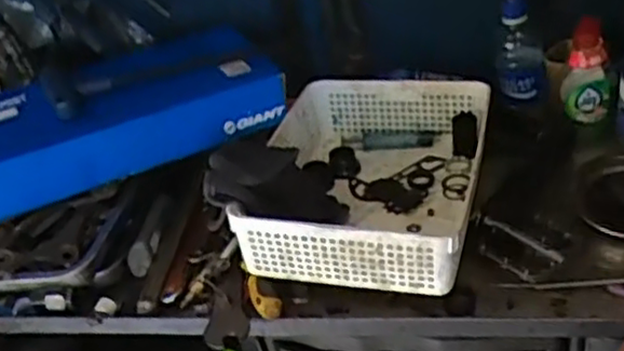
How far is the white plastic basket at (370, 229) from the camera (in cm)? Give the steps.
Edges: (226, 208), (472, 208)
Actual size ≈ 29.4 cm
Apparent size = 472 − 226 = 246 px
Focal length ≈ 720 px
Depth = focal length × actual size / apparent size = 720 × 29.4 / 246 = 86.0 cm
